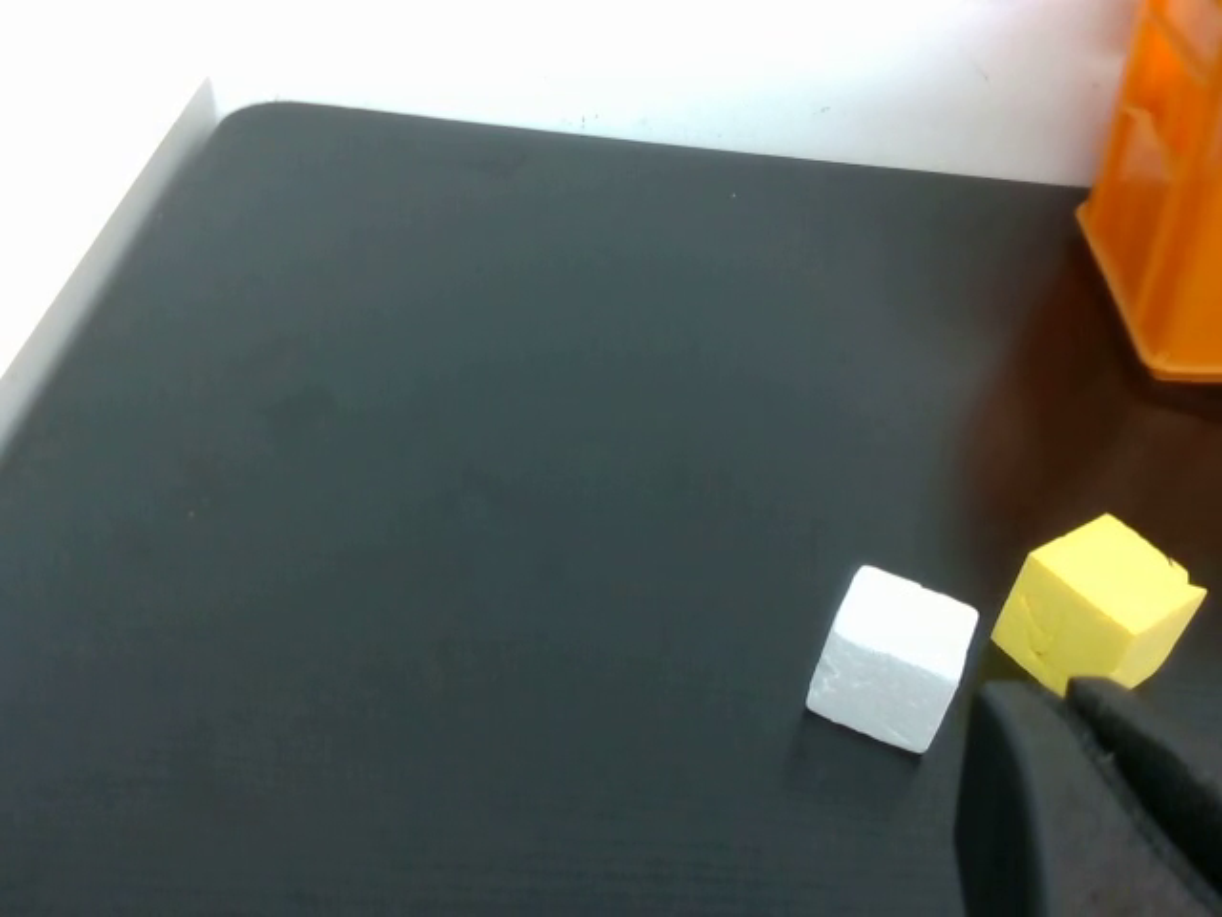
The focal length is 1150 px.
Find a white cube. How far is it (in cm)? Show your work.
Location: (892, 656)
Edge pixels: (864, 735), (920, 587)
Size in pixels = sqrt((920 - 864)^2 + (735 - 587)^2) = 158 px
Actual size: about 4.7 cm
Distance from the camera = focal length * actual size / size in pixels = 1150 * 4.7 / 158 = 34.2 cm
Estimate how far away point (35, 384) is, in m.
0.438
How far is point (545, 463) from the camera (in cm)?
42.1
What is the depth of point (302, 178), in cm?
56.3
